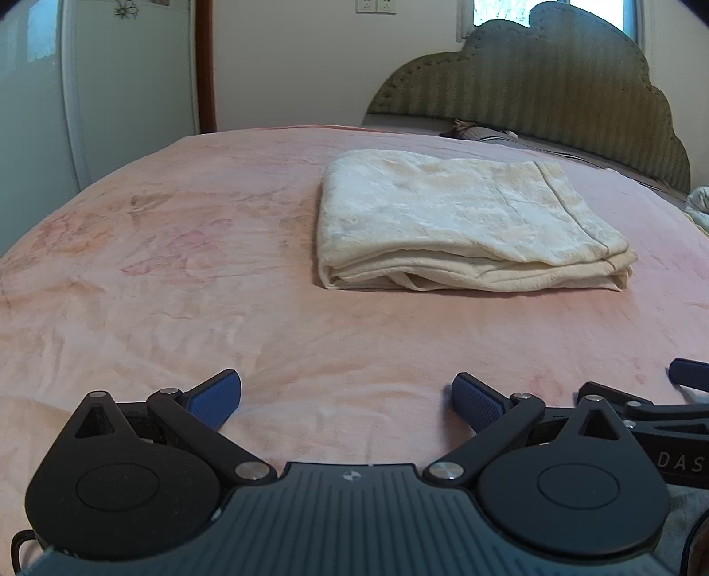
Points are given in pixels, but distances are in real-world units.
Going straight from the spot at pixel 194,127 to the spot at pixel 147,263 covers one thousand four hundred fifty millimetres.
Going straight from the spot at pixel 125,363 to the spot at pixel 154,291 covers sixty-seven millimetres.
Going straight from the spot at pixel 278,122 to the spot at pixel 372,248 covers one thousand four hundred eighty millimetres.
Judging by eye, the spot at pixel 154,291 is two hundred one millimetres from the camera.
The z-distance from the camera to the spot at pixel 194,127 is one thousand two hundred ninety-nine millimetres.
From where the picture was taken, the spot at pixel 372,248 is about two hundred millimetres away.
